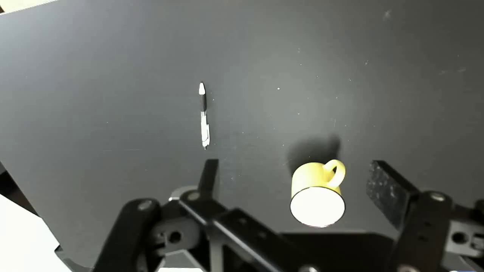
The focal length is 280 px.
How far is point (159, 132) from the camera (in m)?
0.567
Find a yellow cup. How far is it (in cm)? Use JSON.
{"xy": [307, 177], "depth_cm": 50.1}
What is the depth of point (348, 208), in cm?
59.0
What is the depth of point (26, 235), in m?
0.901
